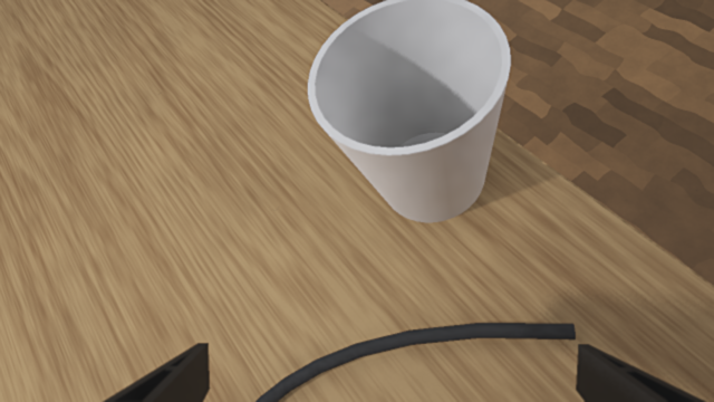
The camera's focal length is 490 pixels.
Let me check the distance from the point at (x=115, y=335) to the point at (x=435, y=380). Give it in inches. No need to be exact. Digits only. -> 7
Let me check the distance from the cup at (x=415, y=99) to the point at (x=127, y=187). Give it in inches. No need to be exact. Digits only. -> 8
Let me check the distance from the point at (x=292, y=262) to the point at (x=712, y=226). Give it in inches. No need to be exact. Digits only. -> 31
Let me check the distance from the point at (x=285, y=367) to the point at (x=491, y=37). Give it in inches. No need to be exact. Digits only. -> 7
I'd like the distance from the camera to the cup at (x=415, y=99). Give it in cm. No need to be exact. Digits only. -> 25
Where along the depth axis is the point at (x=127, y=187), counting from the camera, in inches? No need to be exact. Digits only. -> 13
